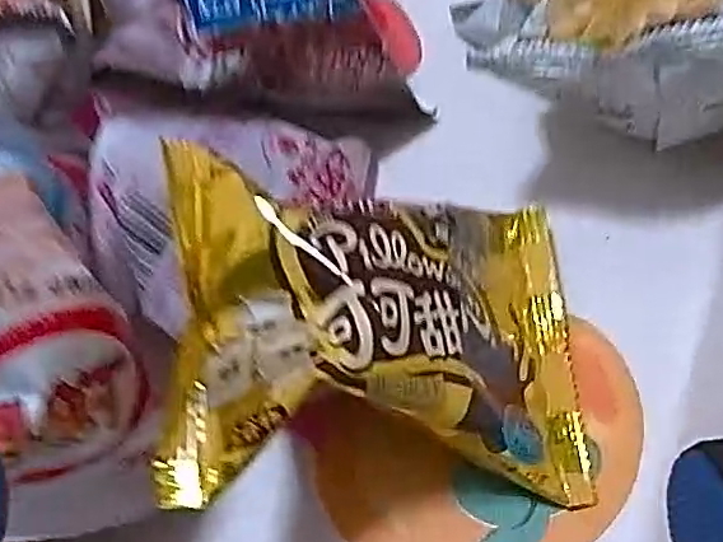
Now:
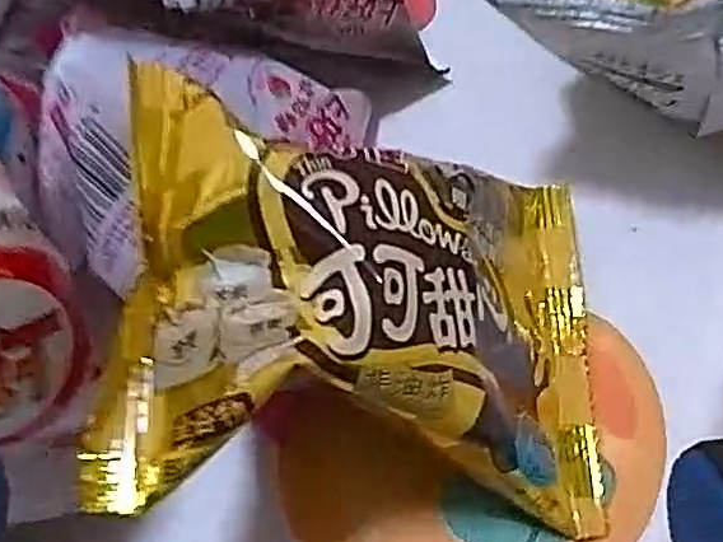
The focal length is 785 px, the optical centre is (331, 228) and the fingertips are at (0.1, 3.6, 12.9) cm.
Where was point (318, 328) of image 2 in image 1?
[332, 350]
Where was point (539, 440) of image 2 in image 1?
[526, 426]
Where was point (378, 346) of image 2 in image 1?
[380, 360]
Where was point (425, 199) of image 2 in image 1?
[412, 237]
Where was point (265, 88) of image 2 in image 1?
[276, 149]
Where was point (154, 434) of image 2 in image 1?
[211, 443]
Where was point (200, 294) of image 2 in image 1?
[237, 330]
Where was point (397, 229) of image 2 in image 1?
[390, 266]
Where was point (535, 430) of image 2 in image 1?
[522, 418]
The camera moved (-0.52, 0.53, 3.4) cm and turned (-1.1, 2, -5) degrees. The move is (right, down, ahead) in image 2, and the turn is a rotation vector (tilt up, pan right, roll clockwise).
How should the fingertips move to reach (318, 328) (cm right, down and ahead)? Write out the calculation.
In image 1: (332, 350)
Lens distortion: small
Without the rotation = (332, 350) rotated by (1.1, -2, 5) degrees = (295, 333)
Disparity in x = 295 - 318 = -23 px
Pixels from centre = 295 - 331 = -36 px
Depth = (focal length · move right - pixels from centre · move ahead) / disparity = (785 · (-0.52) - (-36) · 3.4) / (-23) = (-408.2 - (-122.4)) / (-23) = -285.8 / (-23) = 12.4 cm
Right of the camera = (x - centre x) · depth / focal length = (318 - 331) · 12.4 / 785 = -0.2 cm
Down from the camera = (y - centre y) · depth / focal length = (328 - 228) · 12.4 / 785 = 1.6 cm
Offset = (right, down, depth) - fingertips = (-0.2, 1.6, 12.4) - (0.1, 3.6, 12.9) = (-0.3, -2.0, -0.5) cm
Between the fingers? no
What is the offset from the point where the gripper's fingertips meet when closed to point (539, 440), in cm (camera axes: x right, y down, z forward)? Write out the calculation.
In image 1: (526, 426)
Lens distortion: significant, but it mostly cancels in the depth
Without the rotation = (526, 426) rotated by (1.1, -2, 5) degrees = (479, 423)
Disparity in x = 479 - 539 = -60 px
Pixels from centre = 479 - 331 = 148 px
Depth = (focal length · move right - pixels from centre · move ahead) / disparity = (785 · (-0.52) - 148 · 3.4) / (-60) = (-408.2 - 503.2) / (-60) = -911.4 / (-60) = 15.2 cm
Right of the camera ≈ 4.2 cm
Down from the camera ≈ 4.3 cm
Offset = (right, down, depth) - fingertips = (4.2, 4.3, 15.2) - (0.1, 3.6, 12.9) = (4.1, 0.7, 2.3) cm
Between the fingers? no
